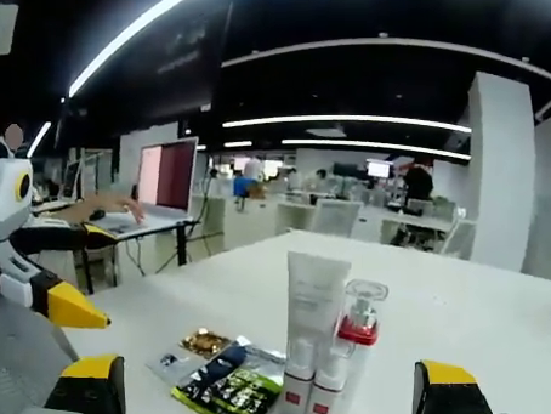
Please tell me the depth of pixel x=197, y=335 as seen from the camera. Report lengths in inches. No need to be exact. Answer: 15
Which object, pixel x=115, y=214 or pixel x=456, y=293, has more distance to the camera? Answer: pixel x=115, y=214
How far away from the viewer does pixel x=140, y=170 sit in inches? No need to be exact. Answer: 36
Which has the larger distance to the camera, pixel x=68, y=317 or pixel x=472, y=174? Answer: pixel x=472, y=174
